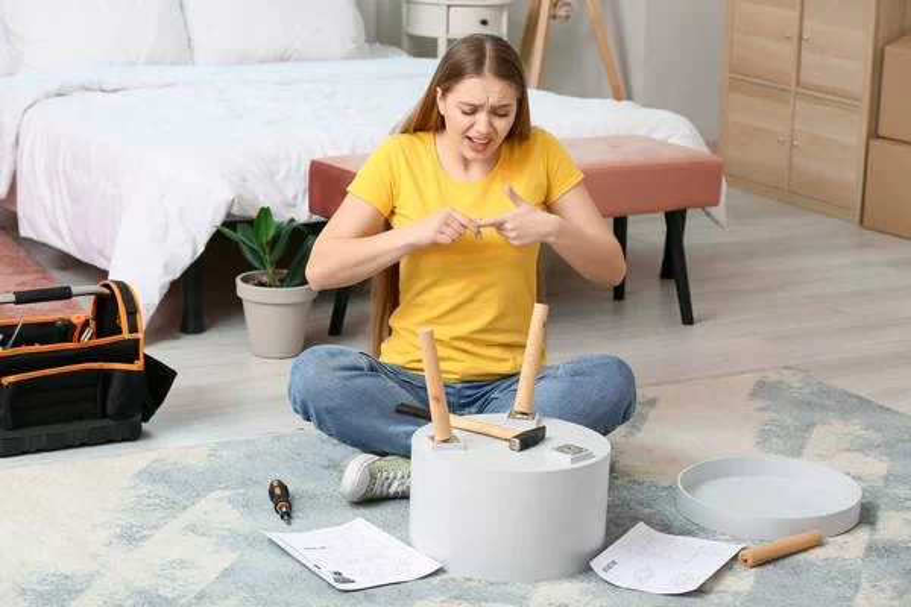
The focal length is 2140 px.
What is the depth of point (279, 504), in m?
3.259
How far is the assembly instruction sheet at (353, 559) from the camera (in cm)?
297.8
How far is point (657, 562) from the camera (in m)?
2.986
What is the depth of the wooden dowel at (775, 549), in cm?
302.4
